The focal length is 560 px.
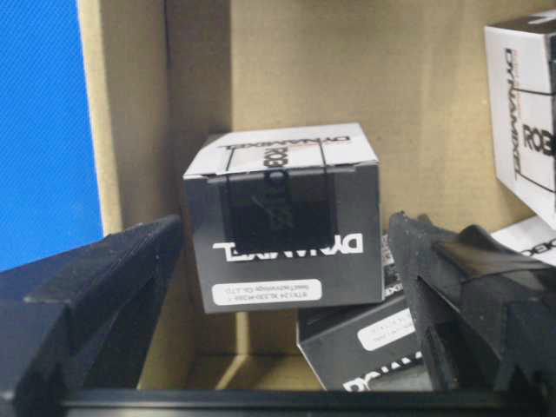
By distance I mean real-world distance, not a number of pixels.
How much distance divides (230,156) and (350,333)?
70 millimetres

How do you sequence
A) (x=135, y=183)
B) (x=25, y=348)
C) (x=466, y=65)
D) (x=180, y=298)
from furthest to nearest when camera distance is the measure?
1. (x=180, y=298)
2. (x=466, y=65)
3. (x=135, y=183)
4. (x=25, y=348)

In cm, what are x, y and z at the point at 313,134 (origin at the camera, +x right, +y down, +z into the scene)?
(1.4, -2.9, 20.1)

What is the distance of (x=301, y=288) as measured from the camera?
0.179m

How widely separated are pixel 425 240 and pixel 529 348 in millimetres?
46

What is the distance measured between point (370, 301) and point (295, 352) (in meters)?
0.079

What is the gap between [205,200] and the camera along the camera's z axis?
0.558 feet

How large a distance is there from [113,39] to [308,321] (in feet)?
0.359

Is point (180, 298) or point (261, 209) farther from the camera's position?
point (180, 298)

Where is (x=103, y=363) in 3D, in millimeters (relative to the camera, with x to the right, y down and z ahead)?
(-36, 31, 119)

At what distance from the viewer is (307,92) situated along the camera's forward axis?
0.686 ft

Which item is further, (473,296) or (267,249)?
(267,249)

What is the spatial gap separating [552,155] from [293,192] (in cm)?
7.6

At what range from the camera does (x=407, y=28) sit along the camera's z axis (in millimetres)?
200

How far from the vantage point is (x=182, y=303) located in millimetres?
231

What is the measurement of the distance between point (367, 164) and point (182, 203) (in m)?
0.089

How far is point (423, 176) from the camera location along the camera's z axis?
21.9 cm

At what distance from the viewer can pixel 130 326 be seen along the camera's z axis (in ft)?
0.414

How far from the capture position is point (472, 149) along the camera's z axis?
8.44 inches

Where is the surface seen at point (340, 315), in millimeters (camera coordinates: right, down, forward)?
(22, 33, 188)

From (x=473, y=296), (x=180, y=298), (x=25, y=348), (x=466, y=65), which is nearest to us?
(x=25, y=348)

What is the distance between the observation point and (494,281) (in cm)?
9.8

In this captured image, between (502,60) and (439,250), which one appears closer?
(439,250)
